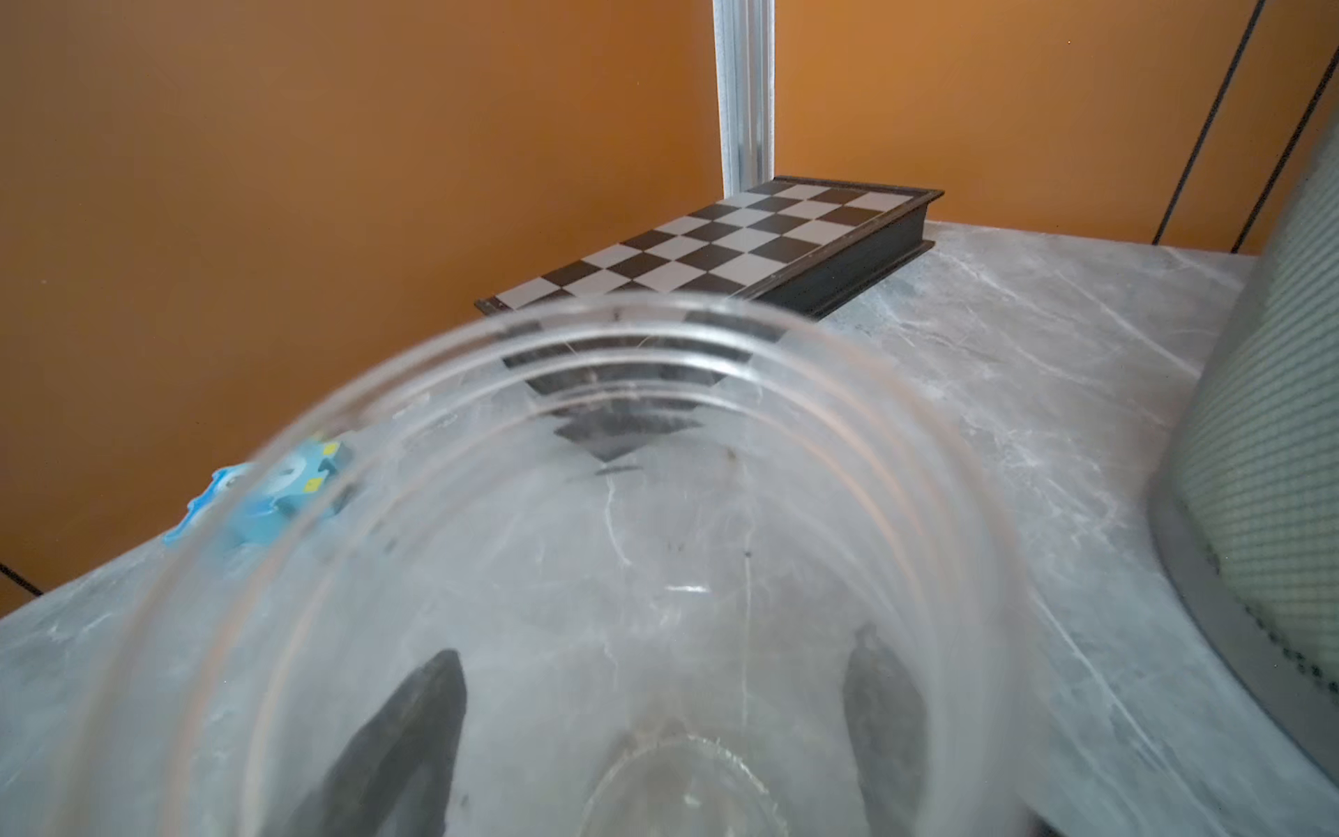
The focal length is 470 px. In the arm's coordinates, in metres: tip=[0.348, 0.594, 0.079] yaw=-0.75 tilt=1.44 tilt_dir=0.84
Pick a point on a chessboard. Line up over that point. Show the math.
Chessboard: at (724, 246)
Where the gripper would land: (692, 795)
Gap right in the image ≈ 0.046 m
Gap up in the image ≈ 0.288 m
Image right, in the arm's axes = (cos(yaw), sin(yaw)) = (cos(-0.75), sin(-0.75)) = (0.732, -0.682)
Image up, in the arm's axes = (-sin(yaw), cos(yaw)) = (0.682, 0.732)
Move = gap right × image right + gap up × image up = 0.046 × (0.732, -0.682) + 0.288 × (0.682, 0.732) = (0.230, 0.179) m
Target = tip + move = (0.348, 0.594) + (0.230, 0.179) = (0.578, 0.773) m
Length of the move = √(0.230² + 0.179²) = 0.291 m
Lined up already (within 0.02 m)? 0.291 ≥ 0.02, so no
